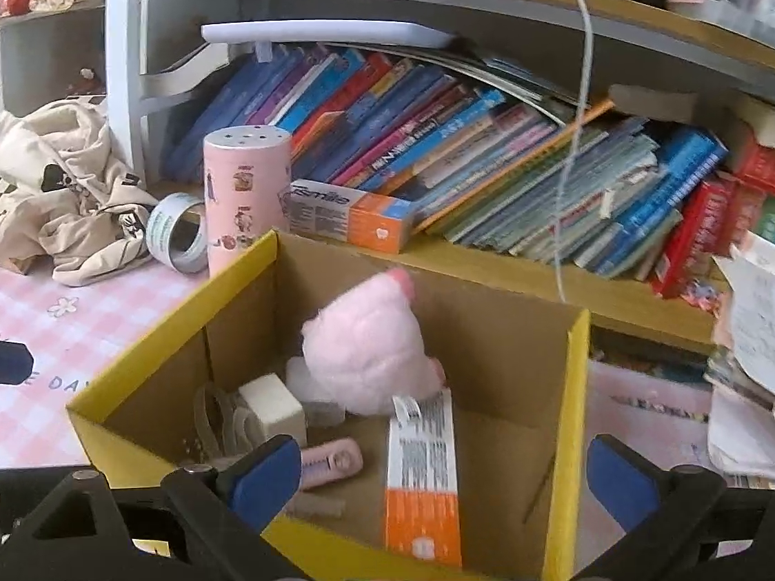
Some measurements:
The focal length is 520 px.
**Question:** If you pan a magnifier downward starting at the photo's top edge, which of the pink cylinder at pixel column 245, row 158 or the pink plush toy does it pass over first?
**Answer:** The pink cylinder

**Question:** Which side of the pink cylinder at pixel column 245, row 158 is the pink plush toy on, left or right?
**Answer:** Right

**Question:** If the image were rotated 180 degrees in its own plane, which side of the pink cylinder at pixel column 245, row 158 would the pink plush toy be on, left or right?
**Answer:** Left

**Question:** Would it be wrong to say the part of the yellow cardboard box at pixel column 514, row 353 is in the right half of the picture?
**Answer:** No

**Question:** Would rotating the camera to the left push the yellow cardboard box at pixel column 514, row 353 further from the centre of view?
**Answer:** Yes

